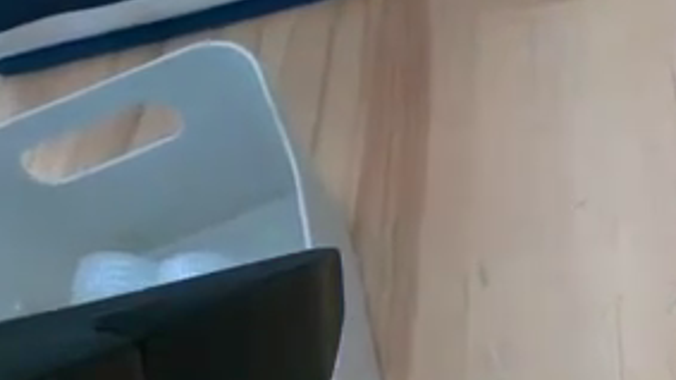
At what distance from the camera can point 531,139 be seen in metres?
0.285

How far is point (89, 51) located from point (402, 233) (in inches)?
8.47

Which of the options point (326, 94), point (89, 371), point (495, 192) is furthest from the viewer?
point (326, 94)

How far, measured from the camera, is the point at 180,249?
324mm

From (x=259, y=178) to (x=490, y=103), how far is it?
0.094m

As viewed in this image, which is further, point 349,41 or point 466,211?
point 349,41

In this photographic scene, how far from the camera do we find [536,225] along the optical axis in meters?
0.265

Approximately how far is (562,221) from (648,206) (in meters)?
0.030

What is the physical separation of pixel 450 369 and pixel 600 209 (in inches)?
2.93

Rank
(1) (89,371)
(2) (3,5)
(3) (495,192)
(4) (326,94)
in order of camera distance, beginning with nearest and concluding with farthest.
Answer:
(1) (89,371) < (3) (495,192) < (4) (326,94) < (2) (3,5)

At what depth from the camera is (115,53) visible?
41.8 cm

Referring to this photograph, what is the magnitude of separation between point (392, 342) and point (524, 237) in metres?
0.058

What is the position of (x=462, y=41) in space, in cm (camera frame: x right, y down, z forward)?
(5.3, -6.3, 32.5)

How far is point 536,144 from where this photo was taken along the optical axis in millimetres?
282

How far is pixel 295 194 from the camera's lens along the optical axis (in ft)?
1.029

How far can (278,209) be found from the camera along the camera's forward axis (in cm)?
31.4

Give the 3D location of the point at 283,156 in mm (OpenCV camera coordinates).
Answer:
(-19, -13, 295)

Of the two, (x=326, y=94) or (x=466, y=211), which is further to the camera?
(x=326, y=94)

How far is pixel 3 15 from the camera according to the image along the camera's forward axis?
0.392 meters

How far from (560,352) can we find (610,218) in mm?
50

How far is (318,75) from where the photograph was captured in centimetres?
35.0

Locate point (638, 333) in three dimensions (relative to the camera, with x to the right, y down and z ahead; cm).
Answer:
(9.3, 4.5, 23.0)

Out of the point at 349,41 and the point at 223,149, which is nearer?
the point at 223,149
